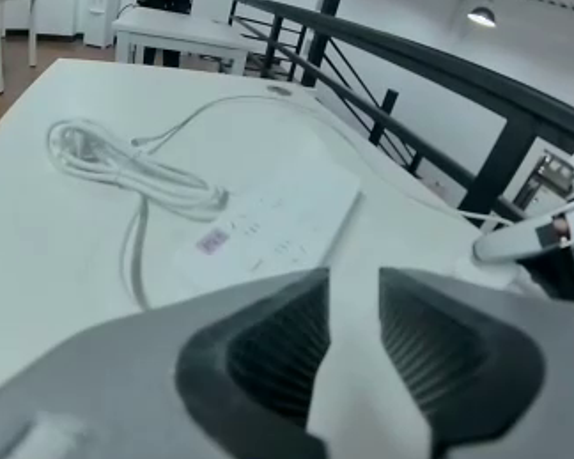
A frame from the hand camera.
> What's the length of the vector from the strip at (261, 218) to pixel (353, 80)? In millimetres, please. Leave out the unit.
4296
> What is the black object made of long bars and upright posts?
It is a railing.
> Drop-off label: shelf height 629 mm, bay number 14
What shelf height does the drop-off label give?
629 mm
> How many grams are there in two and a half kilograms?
2500 grams
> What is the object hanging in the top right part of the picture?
It is a ceiling lamp.
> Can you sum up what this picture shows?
A gripper is held over a white table on which a white power strip and its bundled cord are lying, with a dark railing along one side of the room.
